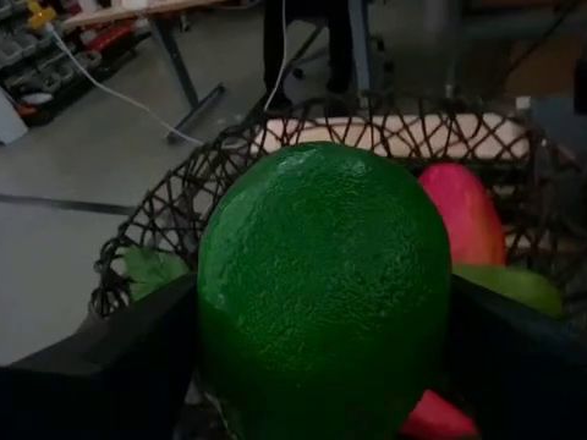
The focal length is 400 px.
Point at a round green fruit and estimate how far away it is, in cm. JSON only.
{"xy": [322, 287], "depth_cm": 8.0}
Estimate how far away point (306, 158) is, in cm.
9.0
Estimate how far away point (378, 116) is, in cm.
37.6
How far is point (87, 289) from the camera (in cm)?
162.4
